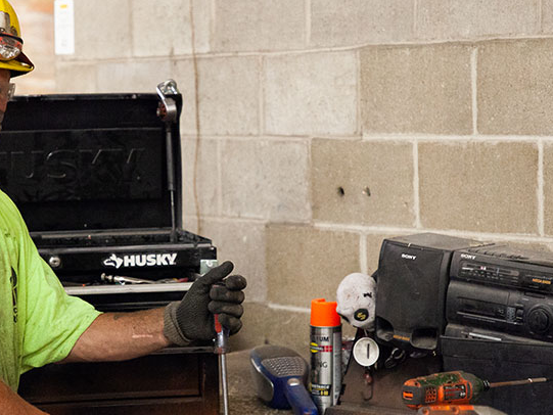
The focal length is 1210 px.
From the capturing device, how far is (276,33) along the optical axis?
371cm

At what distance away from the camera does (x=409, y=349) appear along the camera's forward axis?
2.81 meters

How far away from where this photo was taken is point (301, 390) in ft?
9.81

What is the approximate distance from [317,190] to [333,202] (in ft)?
0.26

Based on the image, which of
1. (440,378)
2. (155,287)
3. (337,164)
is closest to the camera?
(440,378)

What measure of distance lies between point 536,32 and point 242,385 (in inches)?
47.8

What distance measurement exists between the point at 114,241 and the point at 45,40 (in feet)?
12.1

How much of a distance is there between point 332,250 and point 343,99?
0.45m

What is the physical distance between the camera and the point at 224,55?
12.7 feet

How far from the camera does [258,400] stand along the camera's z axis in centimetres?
319

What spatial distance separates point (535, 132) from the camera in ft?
10.1

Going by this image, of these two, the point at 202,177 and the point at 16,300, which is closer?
the point at 16,300

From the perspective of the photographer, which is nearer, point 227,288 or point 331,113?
point 227,288

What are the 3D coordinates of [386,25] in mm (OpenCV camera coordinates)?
(305, -506, 3404)

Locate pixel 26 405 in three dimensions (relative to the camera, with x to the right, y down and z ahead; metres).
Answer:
(-0.47, 0.37, 2.25)

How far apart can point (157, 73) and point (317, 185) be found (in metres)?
0.79

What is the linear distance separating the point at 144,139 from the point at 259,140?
648 millimetres

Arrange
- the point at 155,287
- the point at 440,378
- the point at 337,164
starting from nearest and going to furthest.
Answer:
1. the point at 440,378
2. the point at 155,287
3. the point at 337,164

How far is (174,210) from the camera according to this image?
10.6ft

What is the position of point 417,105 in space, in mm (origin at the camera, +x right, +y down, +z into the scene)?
(383, -277, 3344)

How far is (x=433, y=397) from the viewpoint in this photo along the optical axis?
2.30m

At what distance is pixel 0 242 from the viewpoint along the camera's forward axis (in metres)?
2.46

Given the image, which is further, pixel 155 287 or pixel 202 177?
pixel 202 177
